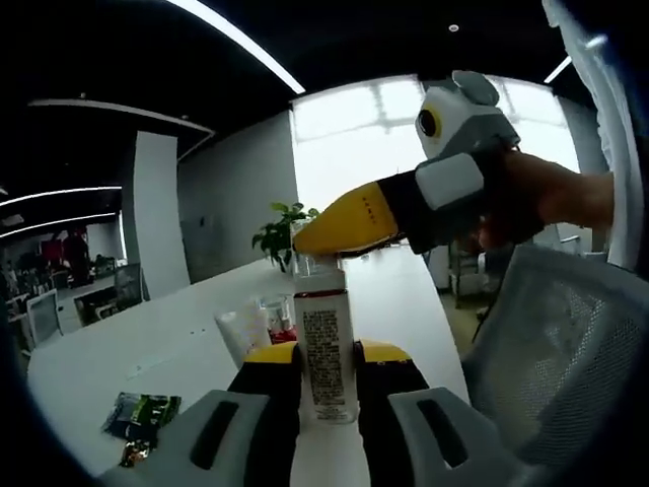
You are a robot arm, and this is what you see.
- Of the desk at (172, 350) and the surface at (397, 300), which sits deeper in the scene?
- the surface at (397, 300)
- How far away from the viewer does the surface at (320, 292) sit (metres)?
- 0.103 m
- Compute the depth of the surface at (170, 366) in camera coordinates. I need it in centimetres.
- 30.0 cm
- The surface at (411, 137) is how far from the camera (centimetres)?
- 214.1 cm
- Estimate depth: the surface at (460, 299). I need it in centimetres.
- 192.7 cm
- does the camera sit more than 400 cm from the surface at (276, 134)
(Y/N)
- N
